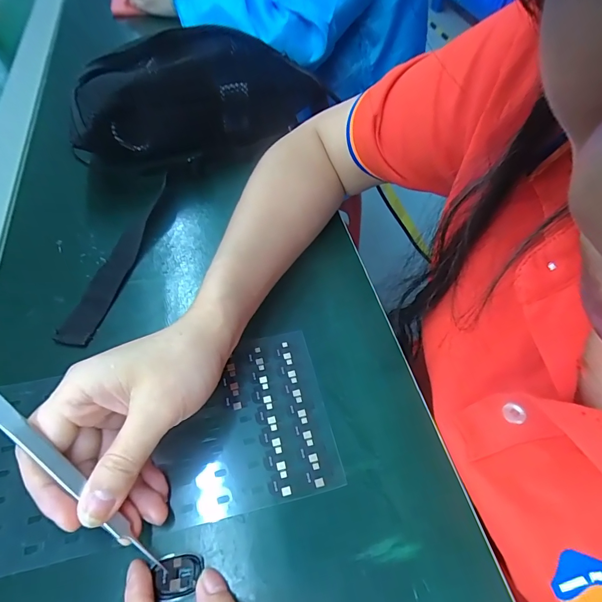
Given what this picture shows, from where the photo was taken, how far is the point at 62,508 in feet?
0.599

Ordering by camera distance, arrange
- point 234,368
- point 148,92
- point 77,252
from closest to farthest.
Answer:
point 234,368, point 77,252, point 148,92

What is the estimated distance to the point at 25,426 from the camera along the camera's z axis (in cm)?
18.5

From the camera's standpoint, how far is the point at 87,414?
197mm

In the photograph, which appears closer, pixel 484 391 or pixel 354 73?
pixel 484 391

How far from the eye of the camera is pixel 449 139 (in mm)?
248

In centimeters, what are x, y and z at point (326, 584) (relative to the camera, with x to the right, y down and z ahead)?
(1.4, 15.3, 20.9)

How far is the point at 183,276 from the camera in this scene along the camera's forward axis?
0.326 metres

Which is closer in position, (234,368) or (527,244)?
(527,244)

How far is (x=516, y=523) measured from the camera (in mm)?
207

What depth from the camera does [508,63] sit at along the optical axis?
0.200 meters

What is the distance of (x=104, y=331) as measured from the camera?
0.287m

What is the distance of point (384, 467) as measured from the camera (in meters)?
0.245

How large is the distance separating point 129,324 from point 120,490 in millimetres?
133

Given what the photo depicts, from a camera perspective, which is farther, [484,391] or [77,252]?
[77,252]

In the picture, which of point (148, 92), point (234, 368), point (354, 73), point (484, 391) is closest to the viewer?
point (484, 391)

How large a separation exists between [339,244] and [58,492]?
0.267 meters

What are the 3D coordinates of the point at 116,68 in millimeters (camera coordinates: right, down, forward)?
(-179, -224, 374)

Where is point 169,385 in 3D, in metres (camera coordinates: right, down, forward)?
(-0.068, 0.044, 0.199)

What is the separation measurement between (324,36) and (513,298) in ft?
1.654

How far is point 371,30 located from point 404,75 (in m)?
0.453

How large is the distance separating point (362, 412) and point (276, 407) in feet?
0.193

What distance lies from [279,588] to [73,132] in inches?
14.66
